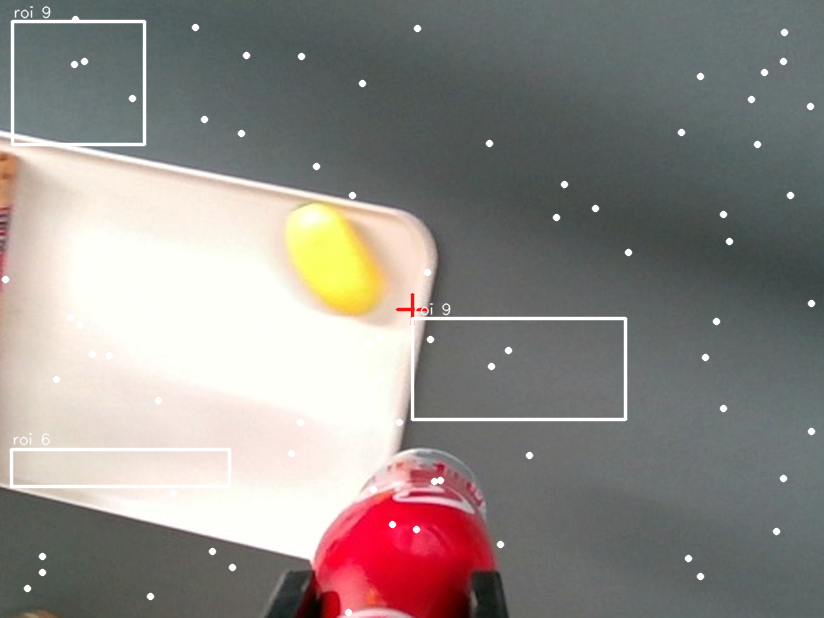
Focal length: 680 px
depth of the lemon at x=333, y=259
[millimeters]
roughly 446 millimeters
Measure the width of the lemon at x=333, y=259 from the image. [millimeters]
roughly 48 millimeters
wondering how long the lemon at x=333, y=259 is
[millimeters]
roughly 84 millimeters
